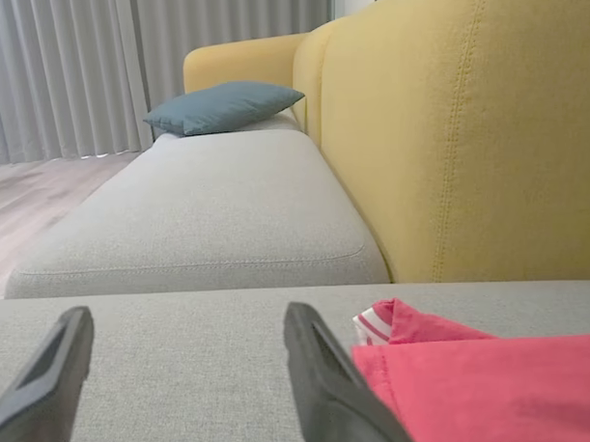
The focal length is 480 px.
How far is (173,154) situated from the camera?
4.223 ft

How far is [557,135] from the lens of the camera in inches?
21.44

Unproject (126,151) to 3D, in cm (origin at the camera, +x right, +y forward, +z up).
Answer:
(-133.0, 370.4, 56.4)

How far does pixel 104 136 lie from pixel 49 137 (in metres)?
0.469

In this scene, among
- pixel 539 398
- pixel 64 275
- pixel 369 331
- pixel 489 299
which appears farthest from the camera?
pixel 64 275

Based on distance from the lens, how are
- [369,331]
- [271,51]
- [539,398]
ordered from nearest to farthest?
[539,398]
[369,331]
[271,51]

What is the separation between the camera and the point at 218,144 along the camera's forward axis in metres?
1.385

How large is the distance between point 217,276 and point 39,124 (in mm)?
3645

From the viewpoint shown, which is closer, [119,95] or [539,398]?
[539,398]

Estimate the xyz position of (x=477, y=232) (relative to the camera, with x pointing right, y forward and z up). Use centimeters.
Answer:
(19.5, 58.2, -1.5)

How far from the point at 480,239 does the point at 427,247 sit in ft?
0.189

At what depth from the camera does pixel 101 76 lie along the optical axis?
11.609ft

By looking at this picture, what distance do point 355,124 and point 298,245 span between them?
0.415m

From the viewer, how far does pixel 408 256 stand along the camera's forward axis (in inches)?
25.61

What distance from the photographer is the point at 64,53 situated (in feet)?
11.408

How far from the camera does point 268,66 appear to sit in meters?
2.784

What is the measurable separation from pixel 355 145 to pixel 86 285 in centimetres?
58.9

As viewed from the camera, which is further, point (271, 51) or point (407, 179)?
point (271, 51)

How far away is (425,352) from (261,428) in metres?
0.107

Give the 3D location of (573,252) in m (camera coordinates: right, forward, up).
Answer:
(0.292, 0.585, -0.037)

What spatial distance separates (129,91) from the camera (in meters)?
3.586

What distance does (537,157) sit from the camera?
0.552 metres
